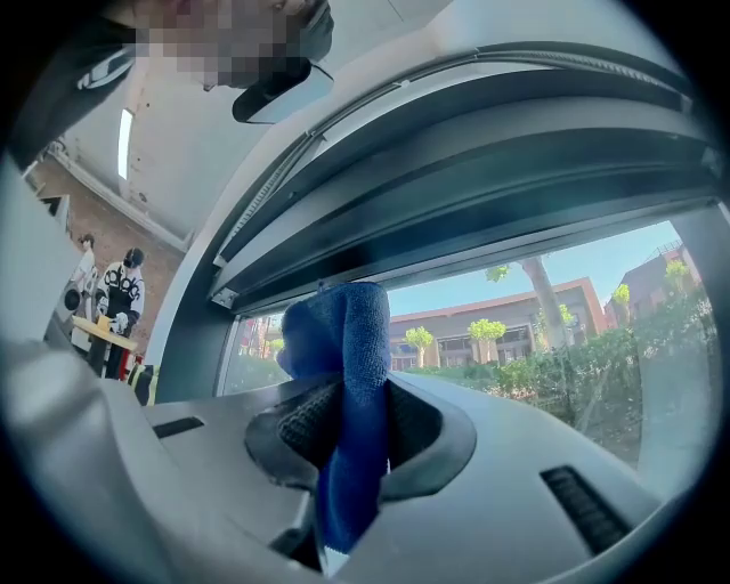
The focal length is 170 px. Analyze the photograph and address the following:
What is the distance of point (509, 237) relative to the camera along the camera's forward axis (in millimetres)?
96

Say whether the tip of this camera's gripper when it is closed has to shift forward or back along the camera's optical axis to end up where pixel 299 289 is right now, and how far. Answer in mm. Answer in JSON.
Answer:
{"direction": "forward", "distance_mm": 89}

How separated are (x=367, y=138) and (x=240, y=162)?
234.8 centimetres

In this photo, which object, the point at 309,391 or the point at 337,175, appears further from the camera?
the point at 337,175

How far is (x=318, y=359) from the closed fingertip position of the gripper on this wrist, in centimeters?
2.5

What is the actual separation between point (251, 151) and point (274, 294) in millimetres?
2039

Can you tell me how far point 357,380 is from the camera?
8.4 centimetres

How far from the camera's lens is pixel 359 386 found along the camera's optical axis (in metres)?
0.083

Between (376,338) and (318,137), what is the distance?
0.958m

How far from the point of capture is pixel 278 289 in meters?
0.212

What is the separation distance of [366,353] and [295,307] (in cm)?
5.8

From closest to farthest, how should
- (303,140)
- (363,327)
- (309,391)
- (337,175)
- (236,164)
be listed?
(309,391), (363,327), (337,175), (303,140), (236,164)

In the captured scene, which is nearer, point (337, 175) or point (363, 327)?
point (363, 327)

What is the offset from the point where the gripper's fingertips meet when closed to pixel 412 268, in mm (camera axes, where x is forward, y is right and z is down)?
(31, 45, -68)

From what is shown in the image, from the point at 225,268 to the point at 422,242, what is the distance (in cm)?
32.3

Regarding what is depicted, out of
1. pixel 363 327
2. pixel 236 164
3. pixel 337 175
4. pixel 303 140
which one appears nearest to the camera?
pixel 363 327

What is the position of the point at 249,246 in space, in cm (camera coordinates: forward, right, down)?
(20.7, -15.9, -5.5)

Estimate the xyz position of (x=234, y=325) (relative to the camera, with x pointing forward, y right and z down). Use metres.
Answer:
(0.313, -0.281, 0.082)

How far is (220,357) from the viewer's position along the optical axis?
27.2 cm

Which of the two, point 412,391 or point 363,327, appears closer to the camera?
point 412,391

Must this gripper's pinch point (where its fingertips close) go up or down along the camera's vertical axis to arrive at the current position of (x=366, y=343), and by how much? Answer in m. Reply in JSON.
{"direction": "up", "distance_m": 0.022}

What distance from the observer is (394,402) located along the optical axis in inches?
3.21

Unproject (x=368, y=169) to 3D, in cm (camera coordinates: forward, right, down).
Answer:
(10.8, 0.3, -8.4)

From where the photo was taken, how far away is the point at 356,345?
0.306 feet

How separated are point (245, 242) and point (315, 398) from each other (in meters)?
0.252

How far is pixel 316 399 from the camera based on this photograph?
0.072m

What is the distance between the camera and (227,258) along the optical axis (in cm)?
27.0
